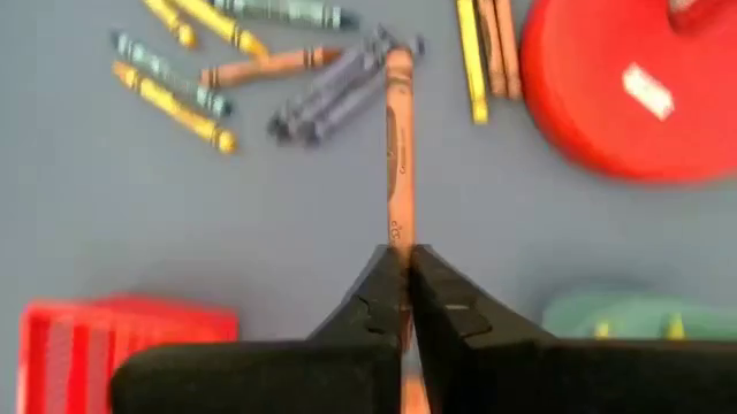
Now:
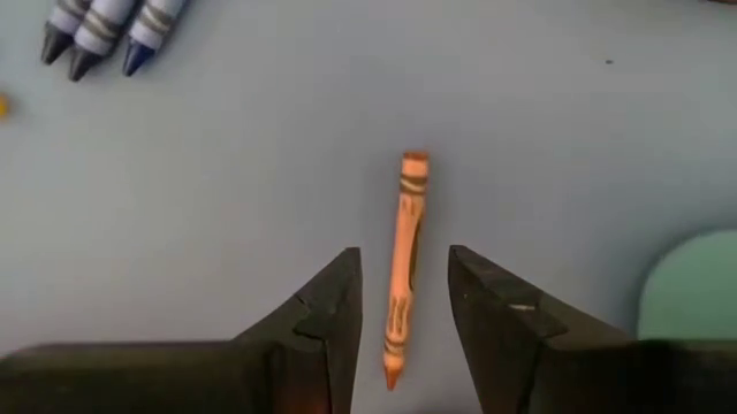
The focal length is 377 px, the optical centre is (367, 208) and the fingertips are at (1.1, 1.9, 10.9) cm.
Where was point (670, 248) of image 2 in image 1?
[561, 293]
